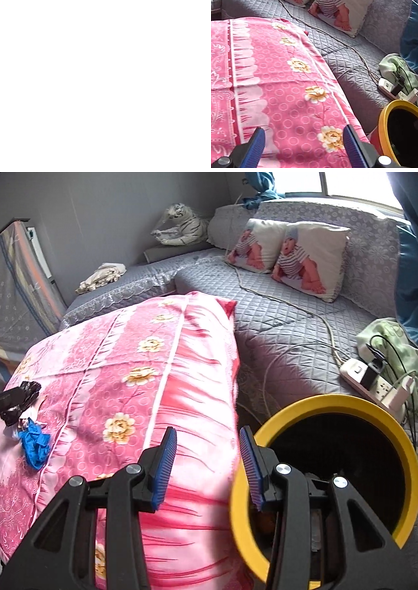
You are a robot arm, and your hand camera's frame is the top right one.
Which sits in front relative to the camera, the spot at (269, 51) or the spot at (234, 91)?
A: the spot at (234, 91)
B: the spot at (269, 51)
A
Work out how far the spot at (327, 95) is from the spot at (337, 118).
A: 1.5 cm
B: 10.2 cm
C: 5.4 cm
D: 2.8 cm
C
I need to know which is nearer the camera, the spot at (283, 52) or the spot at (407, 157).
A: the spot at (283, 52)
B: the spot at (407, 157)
A
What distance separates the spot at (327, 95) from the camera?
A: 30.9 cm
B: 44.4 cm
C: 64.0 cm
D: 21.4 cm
A
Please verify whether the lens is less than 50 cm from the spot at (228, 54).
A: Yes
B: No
A
